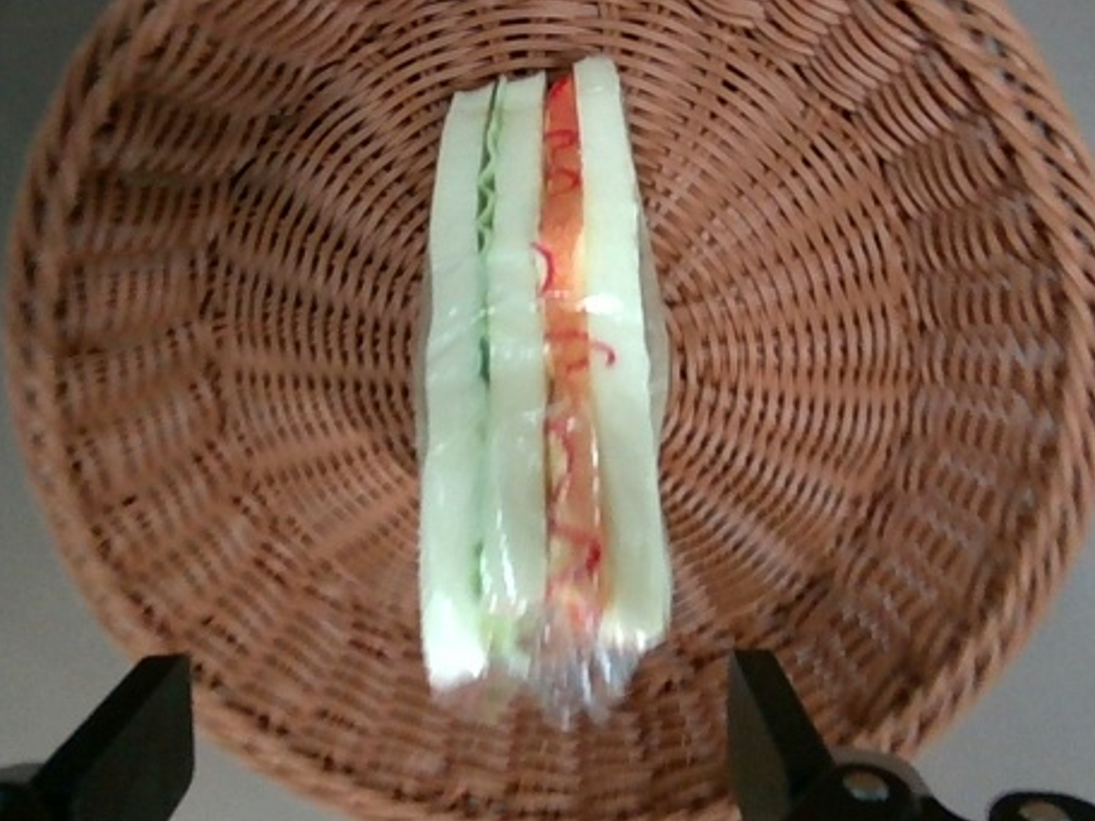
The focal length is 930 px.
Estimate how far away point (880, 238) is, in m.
0.272
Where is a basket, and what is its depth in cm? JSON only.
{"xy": [896, 320], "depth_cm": 27.8}
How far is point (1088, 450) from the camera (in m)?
0.243
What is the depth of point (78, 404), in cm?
25.5
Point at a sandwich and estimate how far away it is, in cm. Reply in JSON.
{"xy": [546, 390], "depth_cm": 19.4}
